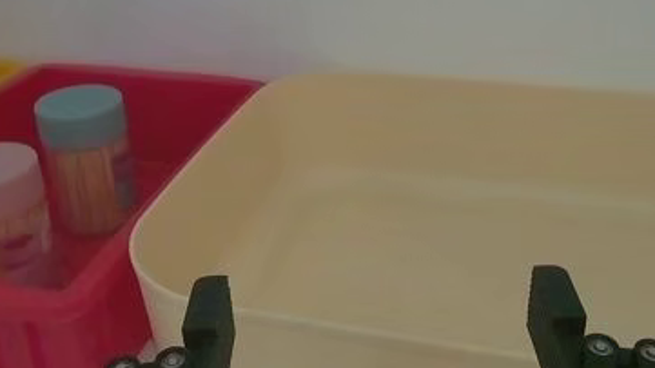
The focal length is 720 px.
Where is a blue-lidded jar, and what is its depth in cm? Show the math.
Position in the image: (82, 127)
Opposite edges: (74, 86), (104, 233)
Size in pixels = √((104 − 74)² + (233 − 86)²) = 150 px
Physical size ≈ 9.1 cm
Depth = focal length × physical size ÷ size in pixels = 720 × 9.1 ÷ 150 = 43.7 cm
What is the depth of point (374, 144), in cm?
49.1
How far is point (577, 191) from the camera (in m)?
0.47
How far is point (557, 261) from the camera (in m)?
0.42
